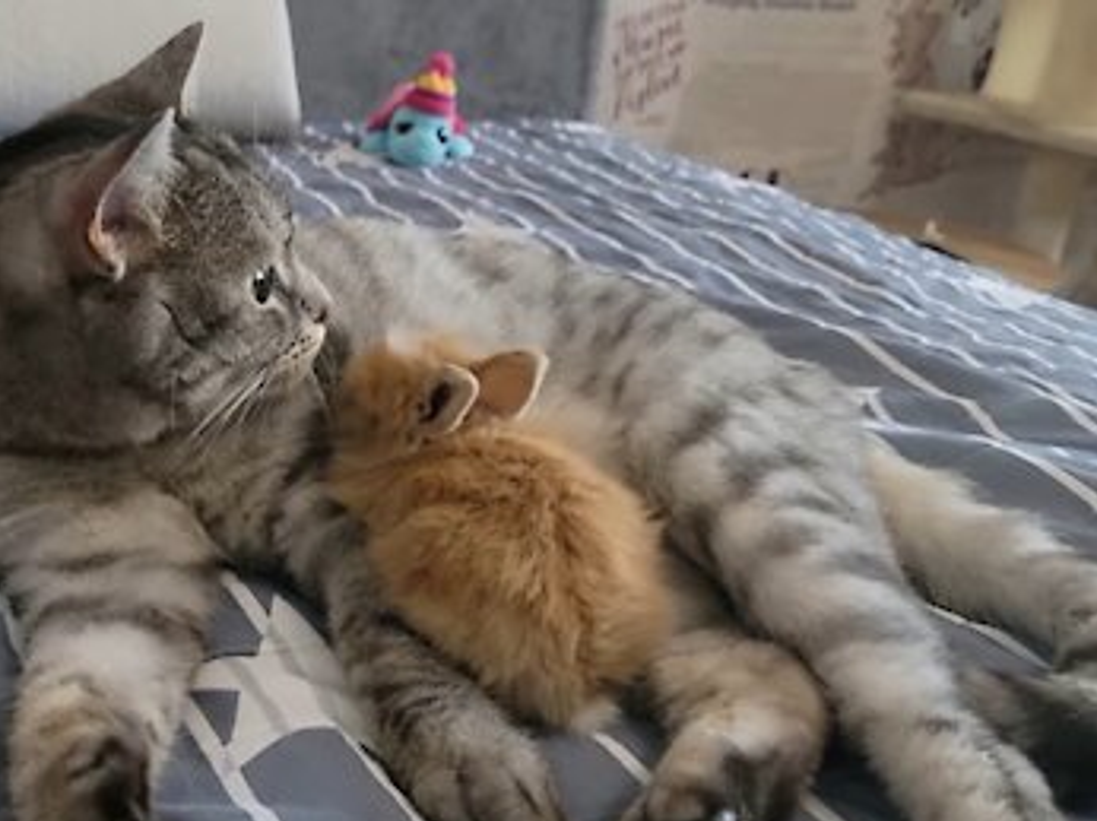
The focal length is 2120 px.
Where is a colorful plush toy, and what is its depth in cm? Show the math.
Pixel: (420, 118)
Opposite edges: (391, 160), (451, 55)
Size in the image = sqrt((451 - 391)^2 + (160 - 55)^2) = 121 px
Real size: about 8.0 cm
Distance from the camera = focal length * real size / size in the image = 2120 * 8.0 / 121 = 140.2 cm
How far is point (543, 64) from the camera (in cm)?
168.4
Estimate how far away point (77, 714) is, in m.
0.677
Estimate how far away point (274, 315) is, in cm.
79.7
